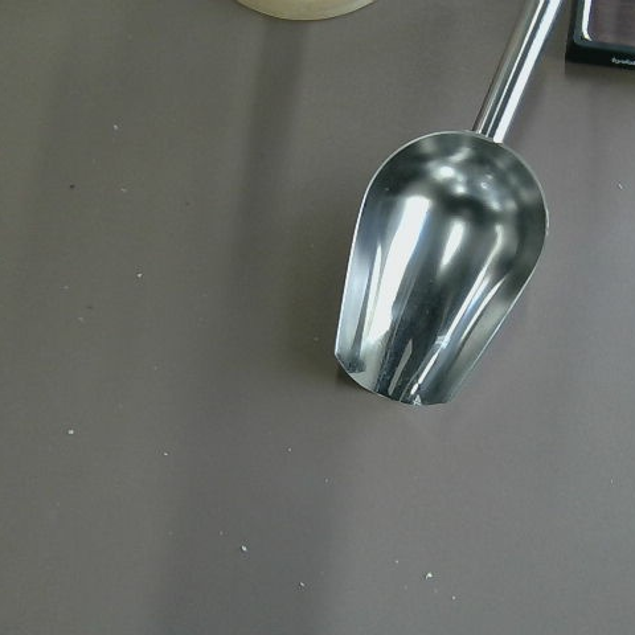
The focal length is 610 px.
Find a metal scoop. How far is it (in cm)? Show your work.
Location: (453, 224)
Opposite edges: (376, 174), (547, 217)
Span in pixels = sqrt((547 - 376)^2 + (217 - 174)^2) = 176 px
Actual span ≈ 9.1 cm
Depth = focal length * actual span / span in pixels = 610 * 9.1 / 176 = 31.5 cm
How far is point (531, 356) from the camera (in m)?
0.350
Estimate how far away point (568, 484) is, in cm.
34.2
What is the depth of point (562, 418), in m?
0.346
